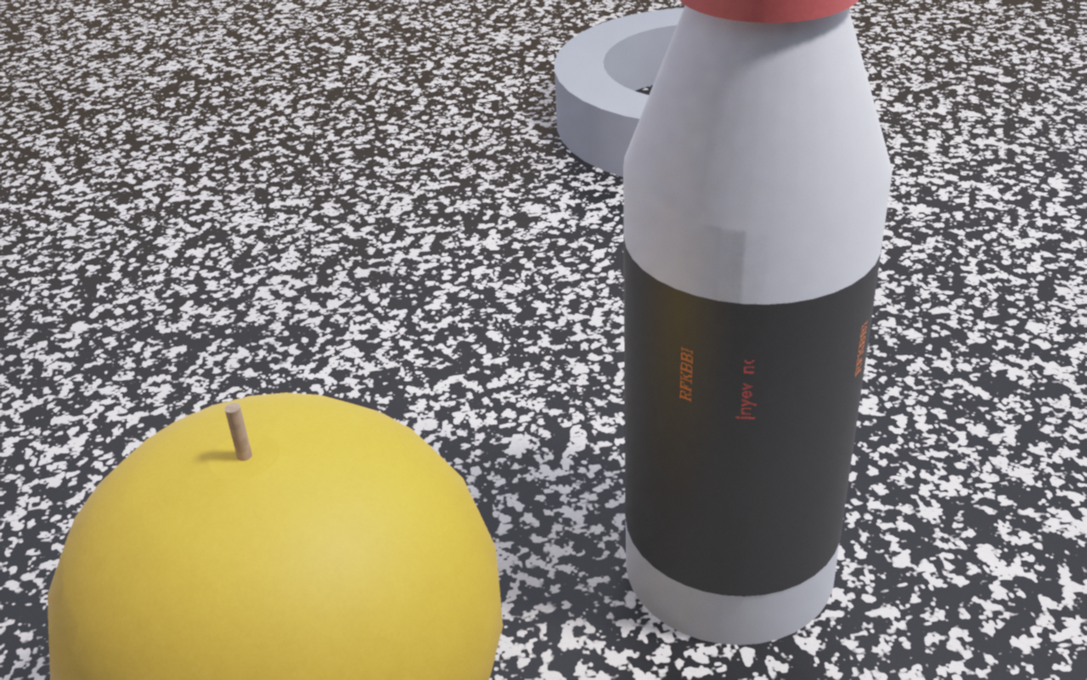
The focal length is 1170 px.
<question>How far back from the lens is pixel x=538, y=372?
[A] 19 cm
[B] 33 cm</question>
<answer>B</answer>
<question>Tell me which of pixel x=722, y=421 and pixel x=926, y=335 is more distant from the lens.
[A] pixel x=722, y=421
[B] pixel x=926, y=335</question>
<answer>B</answer>
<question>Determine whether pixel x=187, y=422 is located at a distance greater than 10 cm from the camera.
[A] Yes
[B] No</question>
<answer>A</answer>
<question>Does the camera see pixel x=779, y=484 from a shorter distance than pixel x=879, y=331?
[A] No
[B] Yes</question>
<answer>B</answer>
